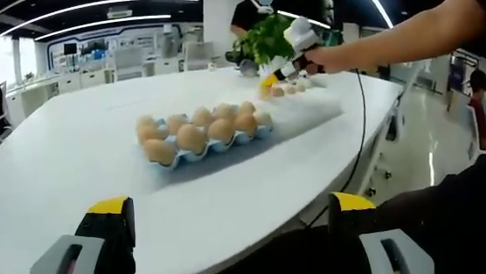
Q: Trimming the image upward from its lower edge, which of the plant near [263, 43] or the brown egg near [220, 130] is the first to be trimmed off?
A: the brown egg
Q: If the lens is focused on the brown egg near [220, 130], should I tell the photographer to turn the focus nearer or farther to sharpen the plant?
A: farther
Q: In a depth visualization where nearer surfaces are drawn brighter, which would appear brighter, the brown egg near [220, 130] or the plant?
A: the brown egg
